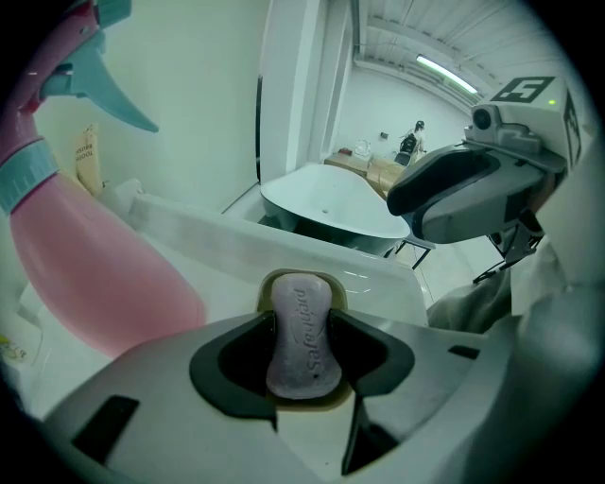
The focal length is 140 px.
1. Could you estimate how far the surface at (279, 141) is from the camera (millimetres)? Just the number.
802
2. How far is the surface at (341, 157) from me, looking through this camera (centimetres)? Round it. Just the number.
163
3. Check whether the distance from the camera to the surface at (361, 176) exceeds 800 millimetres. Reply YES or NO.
YES.
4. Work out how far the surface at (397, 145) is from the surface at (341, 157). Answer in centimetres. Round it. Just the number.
250
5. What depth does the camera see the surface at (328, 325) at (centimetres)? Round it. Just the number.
9
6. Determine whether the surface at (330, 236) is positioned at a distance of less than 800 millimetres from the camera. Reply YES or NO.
YES.
